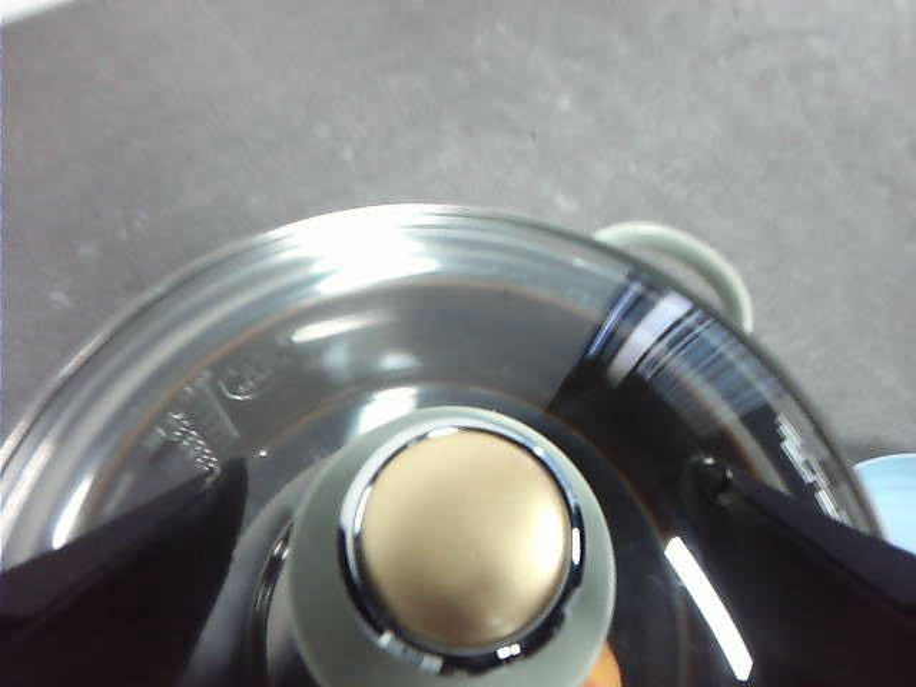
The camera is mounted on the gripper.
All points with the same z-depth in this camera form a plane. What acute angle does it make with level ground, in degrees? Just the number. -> 28
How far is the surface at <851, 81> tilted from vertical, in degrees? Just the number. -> 90
